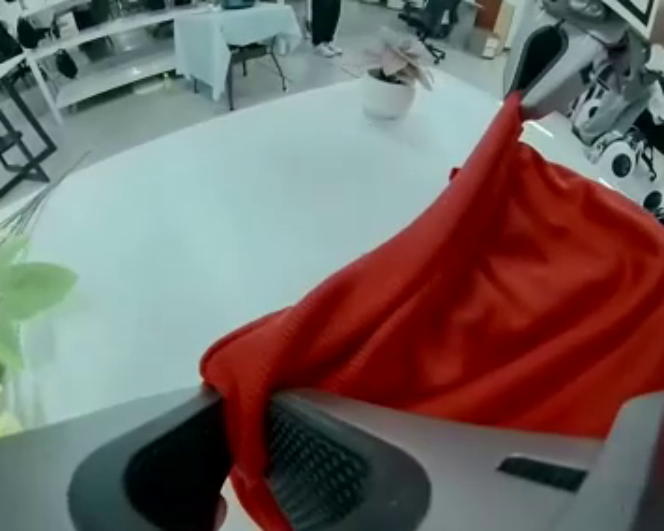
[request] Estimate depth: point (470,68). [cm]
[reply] Roughly 313.8 cm.
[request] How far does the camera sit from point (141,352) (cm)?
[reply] About 13.3 cm.
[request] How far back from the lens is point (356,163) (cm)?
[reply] Its depth is about 25.8 cm.
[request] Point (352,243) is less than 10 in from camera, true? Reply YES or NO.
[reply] YES.
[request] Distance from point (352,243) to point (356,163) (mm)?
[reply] roughly 95 mm
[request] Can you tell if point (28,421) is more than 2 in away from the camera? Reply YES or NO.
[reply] YES.
